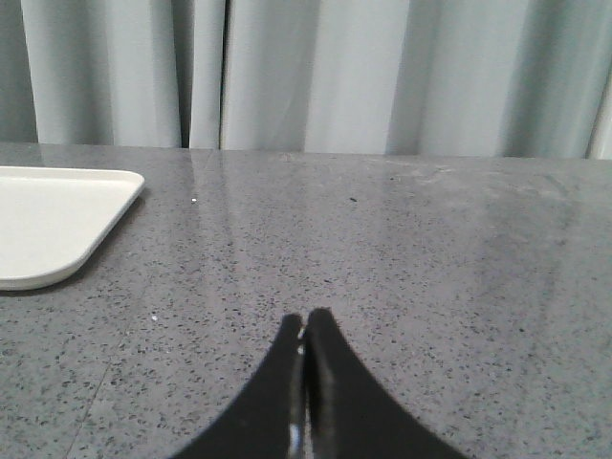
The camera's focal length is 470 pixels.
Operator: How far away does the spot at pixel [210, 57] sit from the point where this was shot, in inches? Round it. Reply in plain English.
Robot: The camera is 24 inches from the spot at pixel [210, 57].
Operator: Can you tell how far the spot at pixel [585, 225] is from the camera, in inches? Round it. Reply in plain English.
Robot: Roughly 18 inches.
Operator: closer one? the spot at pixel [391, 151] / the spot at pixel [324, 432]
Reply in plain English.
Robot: The spot at pixel [324, 432] is nearer the lens.
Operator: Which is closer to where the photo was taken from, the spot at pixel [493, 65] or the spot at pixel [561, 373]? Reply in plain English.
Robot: The spot at pixel [561, 373].
